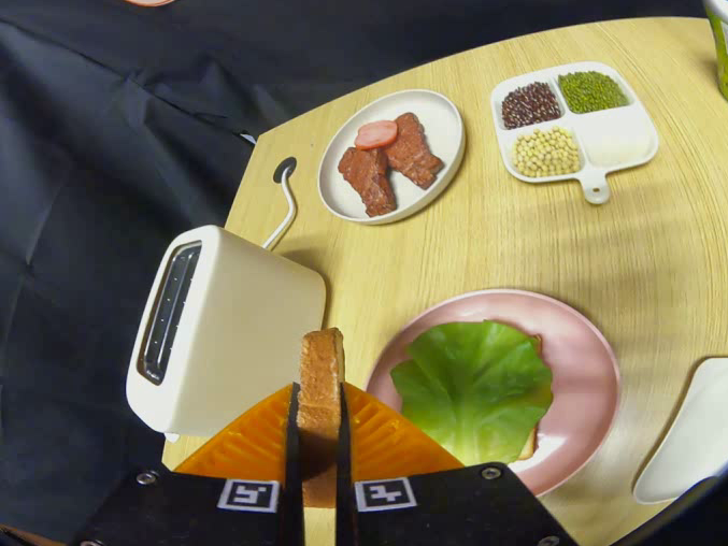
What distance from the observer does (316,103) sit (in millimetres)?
779

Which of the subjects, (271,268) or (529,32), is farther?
(529,32)

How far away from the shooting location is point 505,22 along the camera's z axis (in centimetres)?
39.3

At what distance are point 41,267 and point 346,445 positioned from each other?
0.87 m

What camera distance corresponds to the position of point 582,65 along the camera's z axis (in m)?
0.27

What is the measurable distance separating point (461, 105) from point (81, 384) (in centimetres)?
95.4

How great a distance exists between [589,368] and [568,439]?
0.201 feet

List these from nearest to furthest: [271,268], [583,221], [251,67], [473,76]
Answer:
[583,221], [271,268], [473,76], [251,67]

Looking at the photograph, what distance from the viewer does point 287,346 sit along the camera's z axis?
33.2 cm

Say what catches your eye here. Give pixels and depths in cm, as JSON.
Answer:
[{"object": "bread slice", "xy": [320, 379], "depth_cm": 13.1}, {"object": "toaster", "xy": [225, 327], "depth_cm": 27.5}, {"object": "pink plate", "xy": [589, 360], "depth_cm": 20.7}]

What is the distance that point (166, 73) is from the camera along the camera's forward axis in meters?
0.68

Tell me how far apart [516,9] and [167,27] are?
733 millimetres

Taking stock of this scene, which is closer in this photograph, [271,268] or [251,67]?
[271,268]

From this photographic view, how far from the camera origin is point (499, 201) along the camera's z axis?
0.32m

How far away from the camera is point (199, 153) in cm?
86.4

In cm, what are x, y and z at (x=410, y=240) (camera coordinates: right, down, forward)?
(4.9, -3.9, 36.8)

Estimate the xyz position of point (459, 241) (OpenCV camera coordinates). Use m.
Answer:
(0.093, -0.034, 0.332)

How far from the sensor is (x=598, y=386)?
0.641ft
